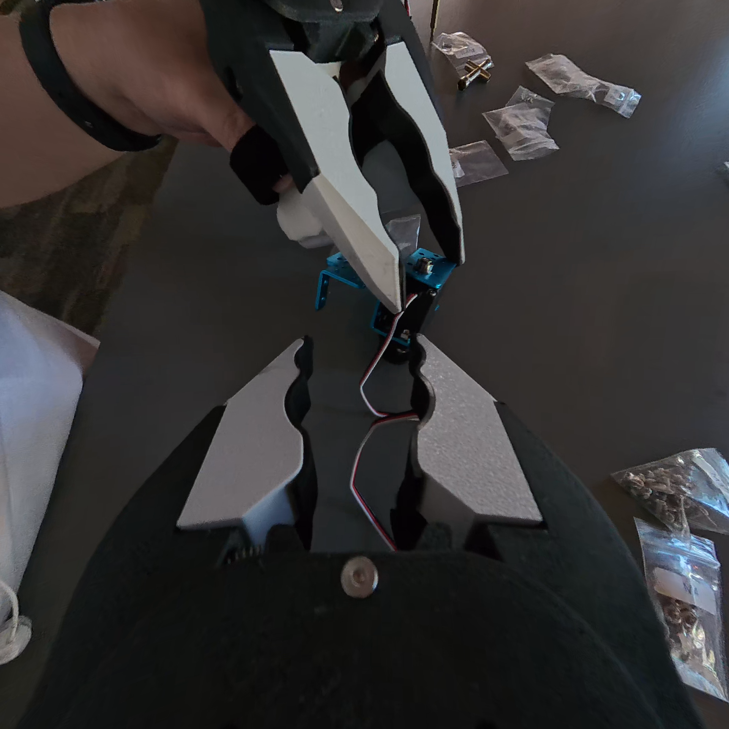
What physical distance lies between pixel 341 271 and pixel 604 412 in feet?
0.552

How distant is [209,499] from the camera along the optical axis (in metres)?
0.066

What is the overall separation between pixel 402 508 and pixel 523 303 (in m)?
0.149

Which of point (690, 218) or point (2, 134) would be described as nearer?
point (2, 134)

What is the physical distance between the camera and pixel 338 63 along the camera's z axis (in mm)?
141

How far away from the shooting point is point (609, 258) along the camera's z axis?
0.214 m

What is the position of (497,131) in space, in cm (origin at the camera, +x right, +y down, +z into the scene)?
(11.4, -19.9, 26.2)

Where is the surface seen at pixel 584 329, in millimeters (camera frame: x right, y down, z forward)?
(139, -22, 194)

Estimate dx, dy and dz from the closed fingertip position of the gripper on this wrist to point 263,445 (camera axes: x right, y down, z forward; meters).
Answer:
(-0.024, 0.034, -0.074)

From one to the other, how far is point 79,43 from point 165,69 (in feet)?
0.183

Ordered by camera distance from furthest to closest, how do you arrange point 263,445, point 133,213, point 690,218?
1. point 133,213
2. point 690,218
3. point 263,445

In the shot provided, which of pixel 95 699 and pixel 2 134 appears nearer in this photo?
pixel 95 699

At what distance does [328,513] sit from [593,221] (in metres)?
0.270

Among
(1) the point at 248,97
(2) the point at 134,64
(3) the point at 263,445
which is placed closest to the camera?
(3) the point at 263,445

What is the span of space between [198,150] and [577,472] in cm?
36.3

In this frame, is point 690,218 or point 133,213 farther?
point 133,213

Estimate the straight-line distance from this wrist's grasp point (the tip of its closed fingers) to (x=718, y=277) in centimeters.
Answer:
25.0

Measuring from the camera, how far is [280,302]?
8.06 inches

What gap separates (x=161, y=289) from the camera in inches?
8.27

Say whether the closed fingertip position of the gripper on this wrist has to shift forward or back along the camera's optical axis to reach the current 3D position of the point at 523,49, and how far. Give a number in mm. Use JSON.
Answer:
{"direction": "forward", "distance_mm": 155}

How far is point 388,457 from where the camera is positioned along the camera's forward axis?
16.7cm

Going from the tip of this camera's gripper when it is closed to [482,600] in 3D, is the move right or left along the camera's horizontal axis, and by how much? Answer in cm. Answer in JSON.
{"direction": "right", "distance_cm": 2.0}

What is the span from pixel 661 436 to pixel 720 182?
225 millimetres

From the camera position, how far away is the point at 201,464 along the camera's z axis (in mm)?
74

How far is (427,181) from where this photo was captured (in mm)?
152

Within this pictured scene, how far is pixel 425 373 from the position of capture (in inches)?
4.17

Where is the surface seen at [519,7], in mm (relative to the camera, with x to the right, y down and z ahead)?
(172, -396, 339)
